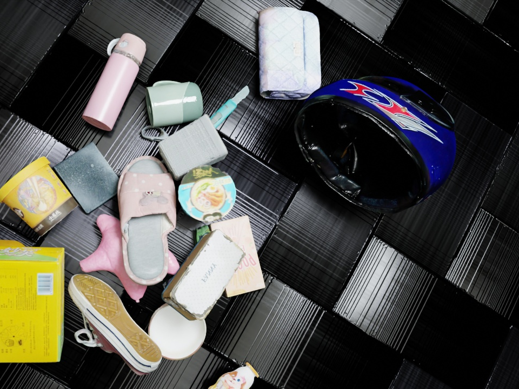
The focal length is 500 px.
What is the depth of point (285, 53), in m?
1.05
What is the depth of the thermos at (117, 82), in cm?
102.4
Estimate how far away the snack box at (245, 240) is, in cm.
104.2
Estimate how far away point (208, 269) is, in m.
0.92
